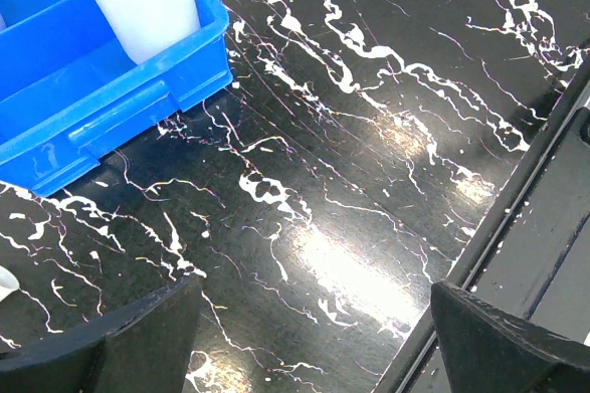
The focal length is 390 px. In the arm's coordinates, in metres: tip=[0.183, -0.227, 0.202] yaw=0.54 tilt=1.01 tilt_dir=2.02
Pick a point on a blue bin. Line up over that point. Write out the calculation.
Blue bin: at (61, 53)
Spot straight below the gripper: (289, 290)
Error right in the picture ≈ -0.190 m
Error up in the picture ≈ 0.187 m
Picture right, in the arm's axes = (cos(yaw), sin(yaw)) = (cos(0.54), sin(0.54)) = (0.858, 0.514)
Picture up, in the arm's axes = (-sin(yaw), cos(yaw)) = (-0.514, 0.858)
Move = error right · picture right + error up · picture up = -0.190 · (0.858, 0.514) + 0.187 · (-0.514, 0.858) = (-0.259, 0.063) m
Goal = tip + move = (0.183, -0.227) + (-0.259, 0.063) = (-0.076, -0.164) m
Distance to move = √((-0.259)² + 0.063²) = 0.267 m
Lined up already (within 0.02 m)? 0.267 ≥ 0.02, so no
